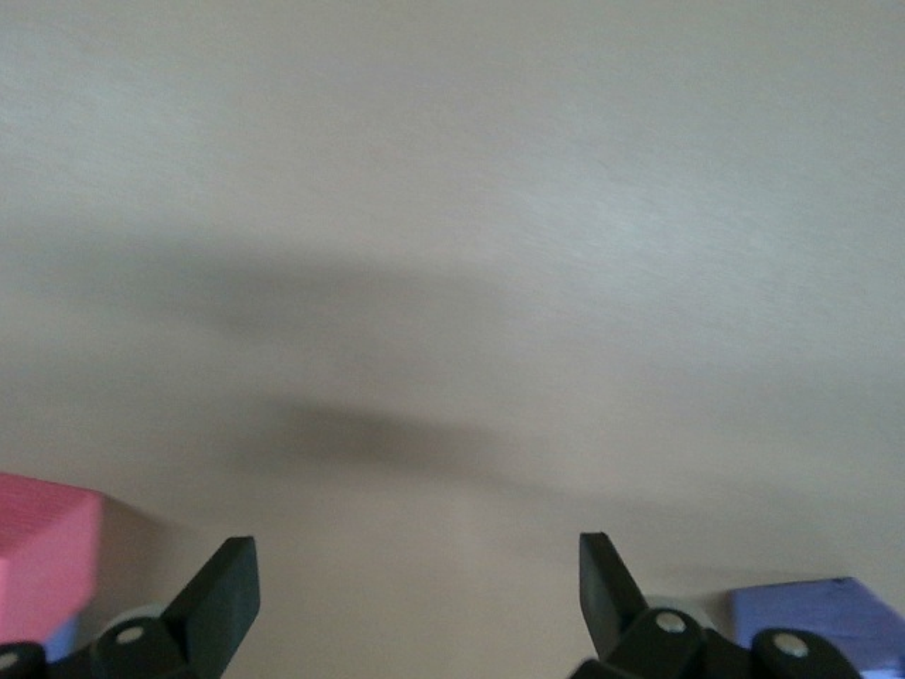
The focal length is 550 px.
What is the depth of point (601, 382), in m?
0.262
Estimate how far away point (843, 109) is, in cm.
24.2
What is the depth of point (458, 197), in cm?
24.8
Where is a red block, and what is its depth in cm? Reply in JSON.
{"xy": [48, 519], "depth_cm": 23.6}
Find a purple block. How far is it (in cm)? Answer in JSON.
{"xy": [837, 608], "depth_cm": 25.9}
